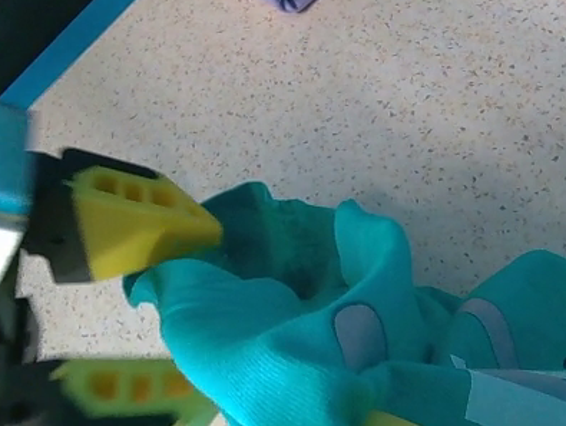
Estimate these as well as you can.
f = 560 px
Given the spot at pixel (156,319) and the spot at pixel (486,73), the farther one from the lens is the spot at pixel (156,319).
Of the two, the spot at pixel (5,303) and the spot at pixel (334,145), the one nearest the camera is the spot at pixel (5,303).
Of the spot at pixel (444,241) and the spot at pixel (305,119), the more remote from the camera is the spot at pixel (305,119).
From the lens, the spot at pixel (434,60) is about 36.7 centimeters away.
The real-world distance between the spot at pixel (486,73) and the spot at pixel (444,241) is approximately 11.3 centimeters.
